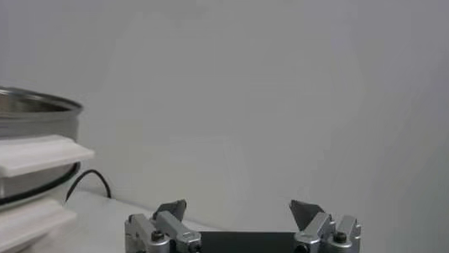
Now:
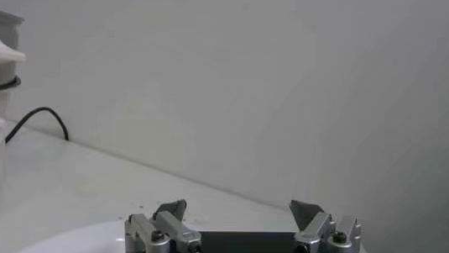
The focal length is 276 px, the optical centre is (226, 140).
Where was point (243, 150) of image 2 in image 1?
[284, 199]
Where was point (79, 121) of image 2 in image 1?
[121, 179]
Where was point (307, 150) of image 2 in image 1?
[351, 196]
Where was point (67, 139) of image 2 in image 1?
[109, 197]
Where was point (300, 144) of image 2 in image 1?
[342, 191]
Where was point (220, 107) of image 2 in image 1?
[257, 158]
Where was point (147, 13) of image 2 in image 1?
[181, 74]
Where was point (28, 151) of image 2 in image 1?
[78, 215]
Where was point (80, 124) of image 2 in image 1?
[121, 182]
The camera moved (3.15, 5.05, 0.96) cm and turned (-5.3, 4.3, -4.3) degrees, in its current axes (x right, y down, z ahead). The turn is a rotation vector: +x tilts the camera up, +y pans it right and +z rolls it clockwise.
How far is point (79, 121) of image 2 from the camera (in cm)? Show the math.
Same point in image 1: (121, 179)
Lens distortion: small
Without the rotation = (121, 179) rotated by (5.3, -4.3, 4.3) degrees = (96, 145)
Disparity in y = 145 - 121 = 24 px
Pixels from centre = 145 - 140 = 5 px
Depth = (focal length * move down - pixels from centre * move ahead) / disparity = (276 * 5.05 - 5 * 0.96) / 24 = (1393.8 - 4.8) / 24 = 1389 / 24 = 57.9 cm
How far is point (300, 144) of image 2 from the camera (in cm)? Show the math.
Same point in image 1: (342, 191)
Lens distortion: small
Without the rotation = (342, 191) rotated by (5.3, -4.3, 4.3) degrees = (314, 171)
Disparity in y = 171 - 144 = 27 px
Pixels from centre = 171 - 140 = 31 px
Depth = (focal length * move down - pixels from centre * move ahead) / disparity = (276 * 5.05 - 31 * 0.96) / 27 = (1393.8 - 29.76) / 27 = 1364.04 / 27 = 50.5 cm
